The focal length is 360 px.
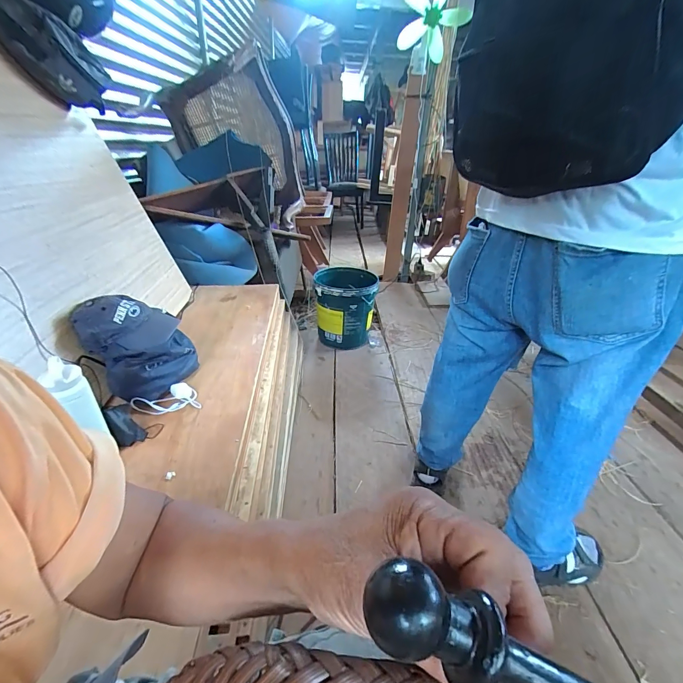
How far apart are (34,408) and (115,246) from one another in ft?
3.33

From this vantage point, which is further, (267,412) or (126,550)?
(267,412)

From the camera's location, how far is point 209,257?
153.1cm

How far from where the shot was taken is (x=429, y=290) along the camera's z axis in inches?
94.21

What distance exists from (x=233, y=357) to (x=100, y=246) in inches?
19.08

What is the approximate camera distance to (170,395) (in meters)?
0.89

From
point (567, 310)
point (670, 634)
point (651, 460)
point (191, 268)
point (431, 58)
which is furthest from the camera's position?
point (431, 58)

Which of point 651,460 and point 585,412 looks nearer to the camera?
point 585,412

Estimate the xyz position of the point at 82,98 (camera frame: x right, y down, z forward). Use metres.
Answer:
(-0.719, -0.675, 0.989)

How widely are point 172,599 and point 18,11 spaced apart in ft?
4.18

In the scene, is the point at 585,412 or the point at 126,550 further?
the point at 585,412

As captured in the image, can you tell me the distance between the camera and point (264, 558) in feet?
0.69

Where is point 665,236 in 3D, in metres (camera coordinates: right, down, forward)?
(0.449, -0.146, 0.494)

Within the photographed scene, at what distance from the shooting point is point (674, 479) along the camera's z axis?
107.9 centimetres

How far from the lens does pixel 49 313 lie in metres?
0.78

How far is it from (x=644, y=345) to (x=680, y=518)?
781mm

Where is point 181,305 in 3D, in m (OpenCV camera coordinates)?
(-0.581, -0.131, 1.290)

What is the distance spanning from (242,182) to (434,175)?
1.33 meters

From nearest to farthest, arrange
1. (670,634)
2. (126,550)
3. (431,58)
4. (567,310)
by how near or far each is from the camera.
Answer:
(126,550) → (567,310) → (670,634) → (431,58)

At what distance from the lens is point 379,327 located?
206.7 centimetres

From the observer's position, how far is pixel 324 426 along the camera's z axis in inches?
49.02

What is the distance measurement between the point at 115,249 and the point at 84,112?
47.2 cm

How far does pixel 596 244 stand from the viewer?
1.746 ft
